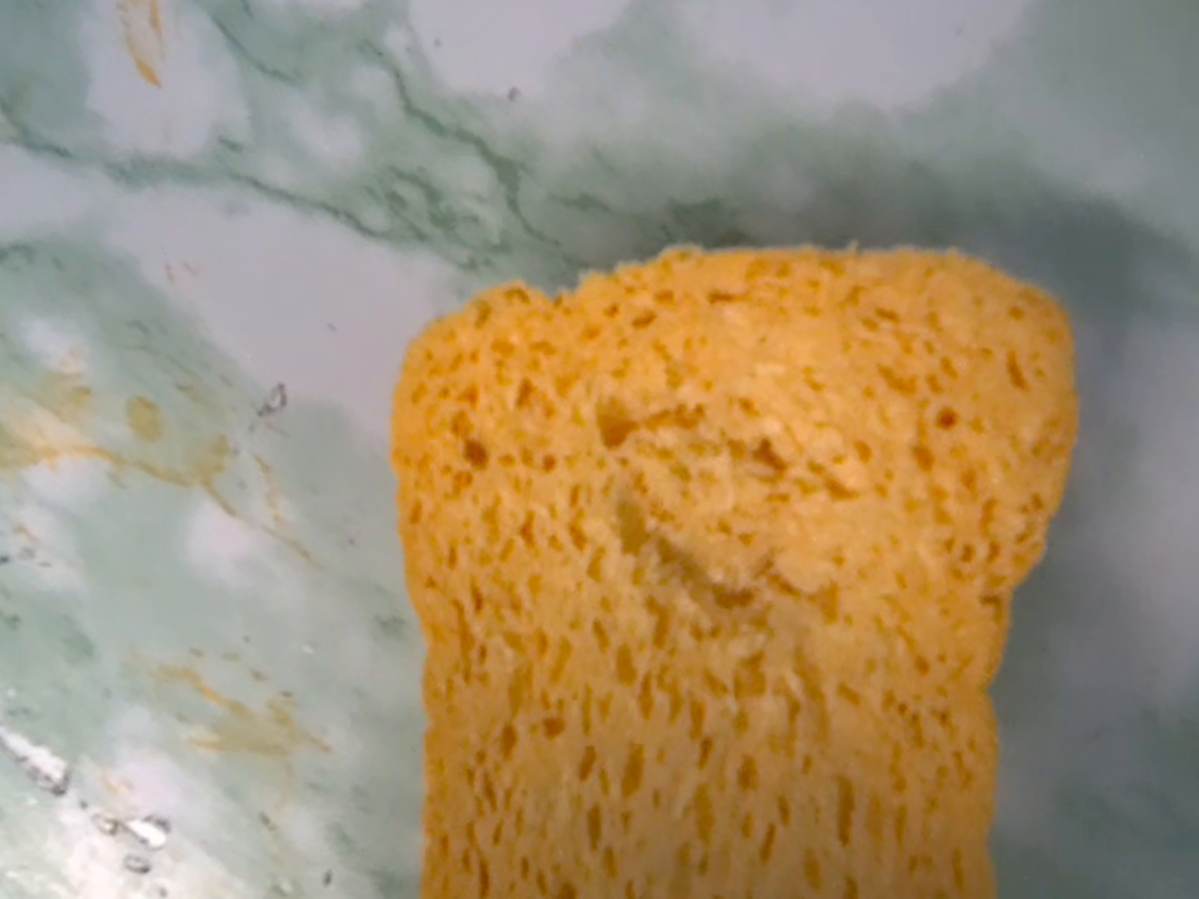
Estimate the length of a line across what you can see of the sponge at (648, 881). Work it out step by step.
Physical span ≈ 5.3 cm
Edges: (422, 876), (992, 889)
Span in the image = sqrt((992 - 422)^2 + (889 - 876)^2) = 570 px
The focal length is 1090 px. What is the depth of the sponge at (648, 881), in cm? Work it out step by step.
Depth = focal length * physical span / span in the image = 1090 * 5.3 / 570 = 10.1 cm
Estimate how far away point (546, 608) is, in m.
0.103
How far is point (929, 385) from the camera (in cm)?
10.0
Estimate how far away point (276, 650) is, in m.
0.139
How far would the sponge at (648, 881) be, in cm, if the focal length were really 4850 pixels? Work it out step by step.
Depth = focal length * physical span / span in the image = 4850 * 5.3 / 570 = 45.1 cm
